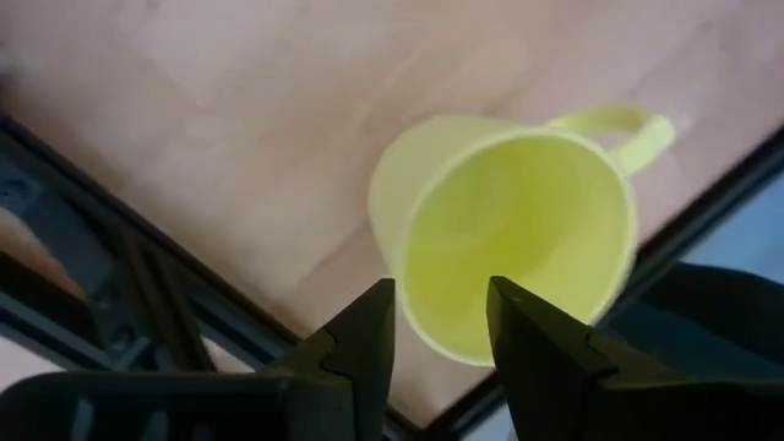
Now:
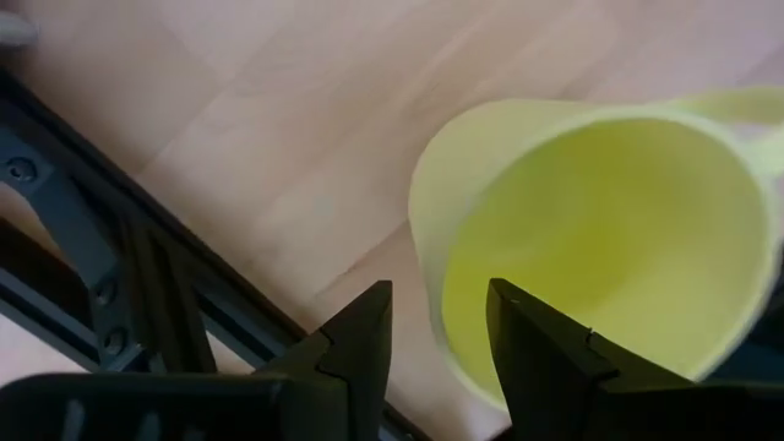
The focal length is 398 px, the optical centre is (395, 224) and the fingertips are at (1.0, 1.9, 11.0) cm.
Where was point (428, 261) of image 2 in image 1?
[390, 254]
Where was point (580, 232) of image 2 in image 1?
[509, 223]
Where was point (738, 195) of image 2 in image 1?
[610, 192]
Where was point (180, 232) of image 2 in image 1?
[162, 240]
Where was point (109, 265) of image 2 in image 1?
[106, 270]
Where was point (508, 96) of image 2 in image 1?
[445, 112]
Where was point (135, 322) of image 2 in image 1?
[138, 320]
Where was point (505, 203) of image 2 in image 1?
[448, 203]
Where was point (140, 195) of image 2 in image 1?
[122, 209]
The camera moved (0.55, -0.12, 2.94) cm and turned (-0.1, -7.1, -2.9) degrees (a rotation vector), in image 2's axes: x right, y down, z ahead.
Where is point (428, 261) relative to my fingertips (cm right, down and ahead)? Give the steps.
Match in image 1: (390, 254)
Lens distortion: small
Without the rotation = (390, 254) rotated by (0.1, 7.1, 2.9) degrees = (438, 254)
Disparity in x = 438 − 428 = 10 px
Pixels from centre = 438 − 395 = 43 px
Depth = (focal length × move right − pixels from centre × move ahead) / disparity = (398 × 0.55 − 43 × 2.94) / 10 = (218.9 − 126.42) / 10 = 92.48 / 10 = 9.2 cm
Right of the camera = (x − centre x) × depth / focal length = (428 − 395) × 9.2 / 398 = 0.8 cm
Down from the camera = (y − centre y) × depth / focal length = (261 − 224) × 9.2 / 398 = 0.9 cm
From the fingertips = (right, down, depth) − fingertips = (0.8, 0.9, 9.2) − (1.0, 1.9, 11.0) = (-0.2, -1.0, -1.8) cm
Would the fingertips close on that exact spot? maybe
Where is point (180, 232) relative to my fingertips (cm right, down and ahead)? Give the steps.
Match in image 1: (162, 240)
Lens distortion: small
Without the rotation = (162, 240) rotated by (0.1, 7.1, 2.9) degrees = (224, 228)
Disparity in x = 224 − 180 = 44 px
Pixels from centre = 224 − 395 = -171 px
Depth = (focal length × move right − pixels from centre × move ahead) / disparity = (398 × 0.55 − (-171) × 2.94) / 44 = (218.9 − (-502.74)) / 44 = 721.64 / 44 = 16.4 cm
Right of the camera = (x − centre x) × depth / focal length = (180 − 395) × 16.4 / 398 = -8.9 cm
Down from the camera = (y − centre y) × depth / focal length = (232 − 224) × 16.4 / 398 = 0.3 cm
From the fingertips = (right, down, depth) − fingertips = (-8.9, 0.3, 16.4) − (1.0, 1.9, 11.0) = (-9.9, -1.6, 5.4) cm
Would the fingertips close on that exact spot? no
